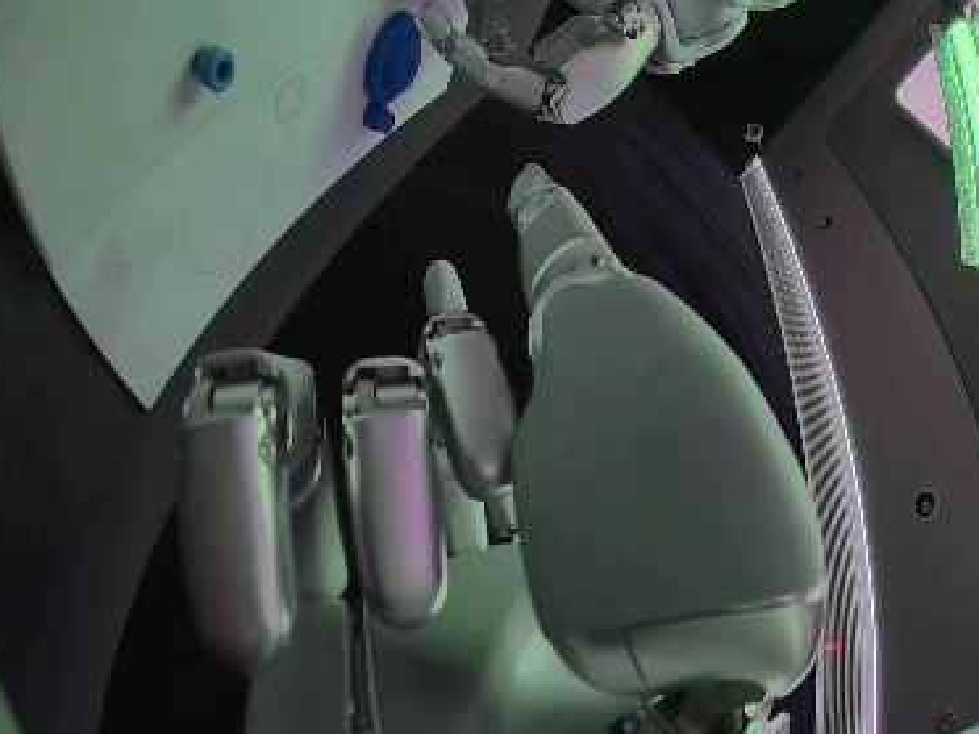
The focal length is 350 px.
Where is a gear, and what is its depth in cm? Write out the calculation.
Position in the image: (396, 59)
Opposite edges: (374, 98), (413, 20)
Apparent size = √((413 − 374)² + (98 − 20)²) = 87 px
Real size ≈ 5.5 cm
Depth = focal length × real size / apparent size = 350 × 5.5 / 87 = 22.1 cm
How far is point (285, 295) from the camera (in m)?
0.265
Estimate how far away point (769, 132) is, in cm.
255.1
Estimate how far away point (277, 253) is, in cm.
22.4
